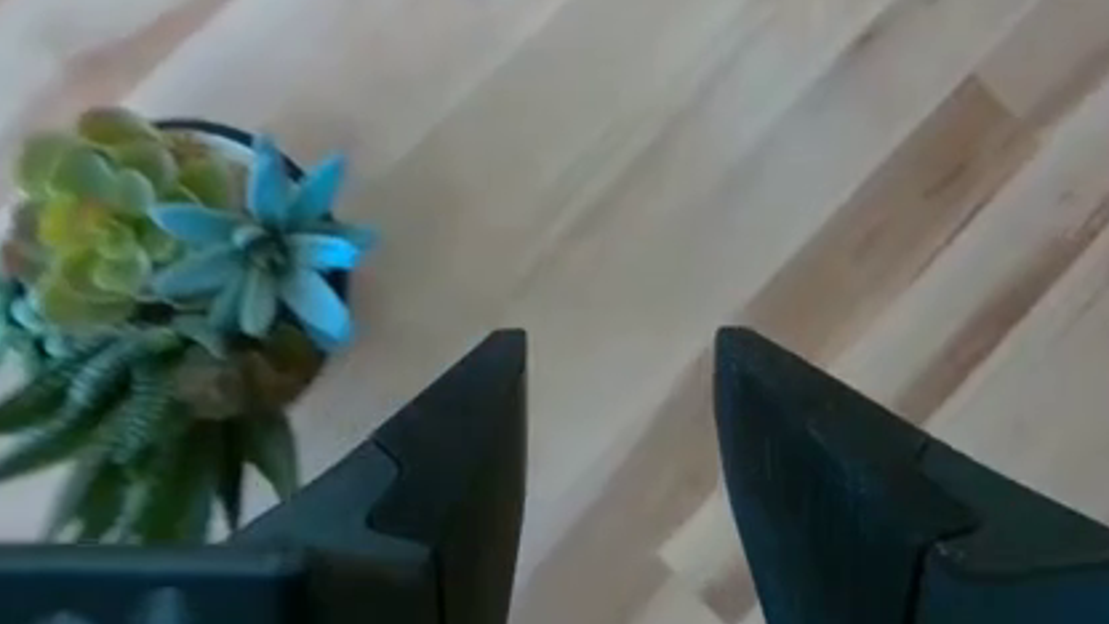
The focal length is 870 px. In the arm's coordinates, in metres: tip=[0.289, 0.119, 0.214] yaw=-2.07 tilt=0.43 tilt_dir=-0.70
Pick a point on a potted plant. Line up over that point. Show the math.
Potted plant: at (177, 278)
Where the gripper would land: (528, 313)
Offset right in the picture ~ -0.097 m
Offset up in the picture ~ 0.012 m
Picture right, in the arm's axes = (cos(yaw), sin(yaw)) = (cos(-2.07), sin(-2.07)) = (-0.479, -0.878)
Picture up, in the arm's axes = (-sin(yaw), cos(yaw)) = (0.878, -0.479)
Move = offset right * picture right + offset up * picture up = -0.097 * (-0.479, -0.878) + 0.012 * (0.878, -0.479) = (0.057, 0.079) m
New position = tip + move = (0.289, 0.119) + (0.057, 0.079) = (0.346, 0.198) m
Length of the move = sqrt(0.057**2 + 0.079**2) = 0.097 m
Already lined up (within 0.02 m)? 0.097 >= 0.02, so no
